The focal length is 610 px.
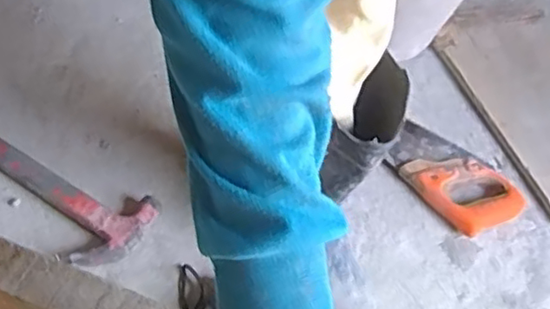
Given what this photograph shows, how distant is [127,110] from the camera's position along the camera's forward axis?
0.86m

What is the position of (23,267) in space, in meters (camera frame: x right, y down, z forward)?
(-0.199, 0.088, 0.454)

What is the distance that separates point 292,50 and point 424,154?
24.15 inches

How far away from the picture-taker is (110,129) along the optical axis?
82.7 centimetres

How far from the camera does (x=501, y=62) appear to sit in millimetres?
1035

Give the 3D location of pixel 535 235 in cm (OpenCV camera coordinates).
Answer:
(32.8, 11.0, 84.8)

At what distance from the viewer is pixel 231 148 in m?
0.31

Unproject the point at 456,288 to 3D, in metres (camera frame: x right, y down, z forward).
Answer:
(0.215, 0.166, 0.773)

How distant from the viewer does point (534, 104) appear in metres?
0.99

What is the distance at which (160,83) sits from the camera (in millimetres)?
887

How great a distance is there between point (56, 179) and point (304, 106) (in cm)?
50.0

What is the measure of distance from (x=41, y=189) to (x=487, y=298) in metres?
0.56

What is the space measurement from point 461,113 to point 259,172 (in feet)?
2.33

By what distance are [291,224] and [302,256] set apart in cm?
2.4

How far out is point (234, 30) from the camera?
30.2 cm

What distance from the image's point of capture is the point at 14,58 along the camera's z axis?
2.971 ft

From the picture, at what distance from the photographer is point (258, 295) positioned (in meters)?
0.32
